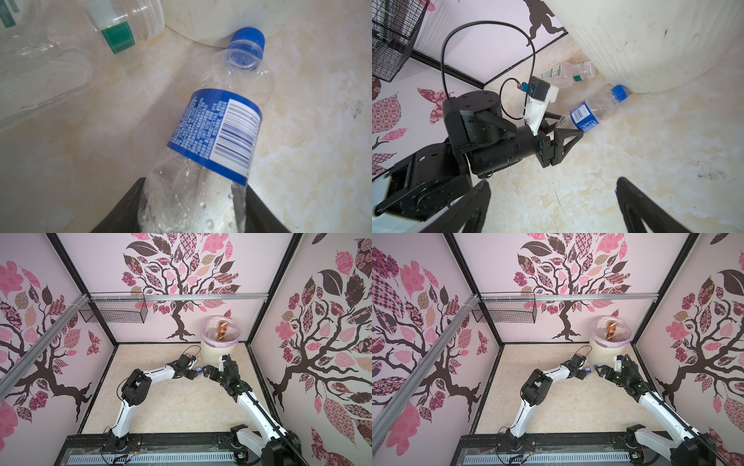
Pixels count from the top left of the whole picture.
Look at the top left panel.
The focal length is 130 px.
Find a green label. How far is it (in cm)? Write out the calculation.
Pixel: (118, 26)
Endpoints: (107, 42), (131, 31)
Size in pixels = sqrt((131 - 107)**2 + (42 - 31)**2) = 26 px
True size ~ 1.8 cm
Distance = focal length * true size / size in pixels = 130 * 1.8 / 26 = 9.0 cm
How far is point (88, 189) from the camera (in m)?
0.104
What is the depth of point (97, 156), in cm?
10.9
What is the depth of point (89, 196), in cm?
10.3
